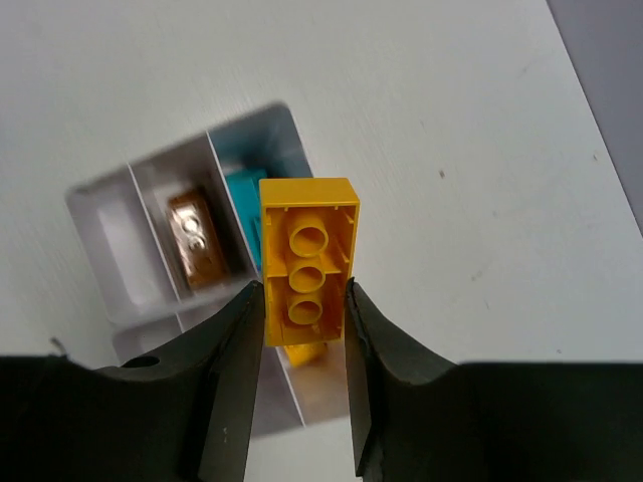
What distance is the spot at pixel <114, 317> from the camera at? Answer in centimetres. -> 26.2 cm
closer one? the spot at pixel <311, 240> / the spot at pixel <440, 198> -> the spot at pixel <311, 240>
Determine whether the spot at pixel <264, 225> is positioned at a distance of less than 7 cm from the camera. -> no
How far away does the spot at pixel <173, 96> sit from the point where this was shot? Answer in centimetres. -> 33.6 cm
